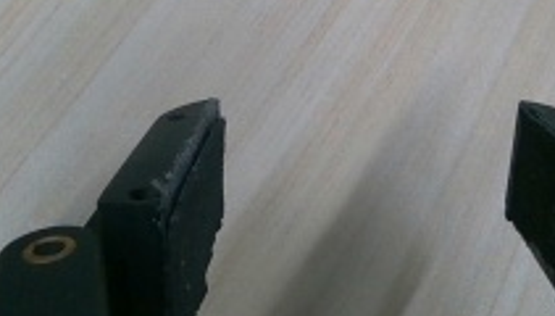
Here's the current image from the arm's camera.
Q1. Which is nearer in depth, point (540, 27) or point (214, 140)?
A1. point (214, 140)

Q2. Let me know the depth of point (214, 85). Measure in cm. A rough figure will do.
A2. 14

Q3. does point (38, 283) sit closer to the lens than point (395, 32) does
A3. yes

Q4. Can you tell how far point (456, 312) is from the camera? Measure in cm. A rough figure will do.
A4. 13

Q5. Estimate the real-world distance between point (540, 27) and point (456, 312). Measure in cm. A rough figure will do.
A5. 8

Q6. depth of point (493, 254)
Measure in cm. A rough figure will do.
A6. 13

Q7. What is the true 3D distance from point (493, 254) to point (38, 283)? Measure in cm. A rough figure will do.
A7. 10

